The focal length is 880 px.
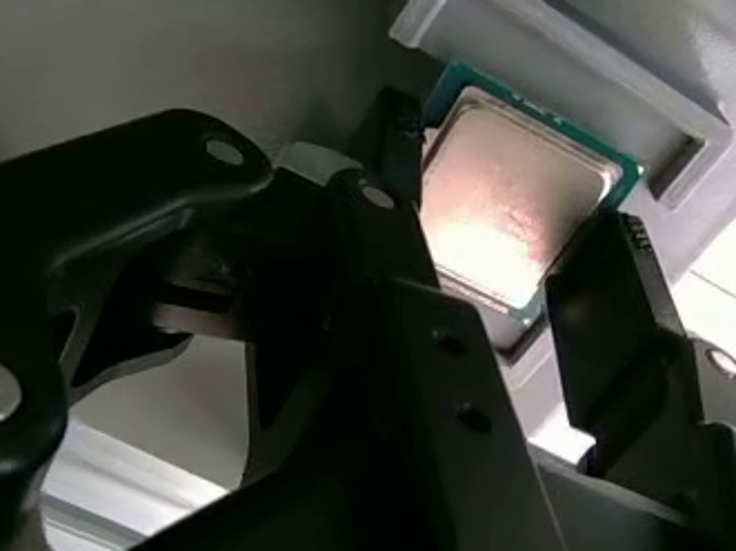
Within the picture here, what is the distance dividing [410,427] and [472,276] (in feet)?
0.262

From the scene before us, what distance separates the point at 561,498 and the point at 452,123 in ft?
0.238

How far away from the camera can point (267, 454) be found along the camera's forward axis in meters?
0.101

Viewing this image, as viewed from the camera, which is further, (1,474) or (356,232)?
(356,232)

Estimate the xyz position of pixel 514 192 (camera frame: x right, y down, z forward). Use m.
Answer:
(0.025, -0.014, 0.146)

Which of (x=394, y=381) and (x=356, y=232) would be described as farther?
(x=356, y=232)

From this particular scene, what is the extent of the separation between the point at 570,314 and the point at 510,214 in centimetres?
2.0

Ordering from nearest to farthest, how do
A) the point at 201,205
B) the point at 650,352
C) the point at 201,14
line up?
1. the point at 201,205
2. the point at 650,352
3. the point at 201,14

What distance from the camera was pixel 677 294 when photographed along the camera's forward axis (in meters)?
0.180

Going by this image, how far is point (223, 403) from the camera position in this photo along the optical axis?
19.7cm

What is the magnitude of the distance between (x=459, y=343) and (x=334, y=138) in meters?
0.080

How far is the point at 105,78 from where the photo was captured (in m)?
0.159

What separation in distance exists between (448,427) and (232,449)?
0.135 metres

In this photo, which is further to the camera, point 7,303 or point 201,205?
point 201,205

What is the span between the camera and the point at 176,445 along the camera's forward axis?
206 millimetres

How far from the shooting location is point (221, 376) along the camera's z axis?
19.4cm

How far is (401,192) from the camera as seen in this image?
11.8cm

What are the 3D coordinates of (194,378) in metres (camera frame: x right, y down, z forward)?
(-0.037, 0.022, 0.195)

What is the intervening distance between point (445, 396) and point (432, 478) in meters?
0.011

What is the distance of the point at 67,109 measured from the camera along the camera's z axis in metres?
0.163

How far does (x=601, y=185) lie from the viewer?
0.471ft

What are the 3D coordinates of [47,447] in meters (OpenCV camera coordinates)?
(-0.024, 0.013, 0.068)

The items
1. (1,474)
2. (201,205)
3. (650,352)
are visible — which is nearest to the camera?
(1,474)
